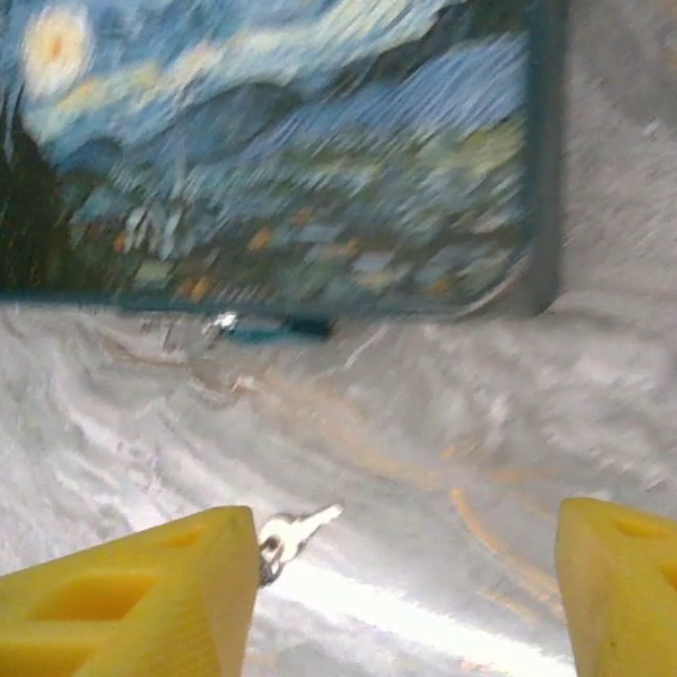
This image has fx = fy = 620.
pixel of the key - (296, 526)
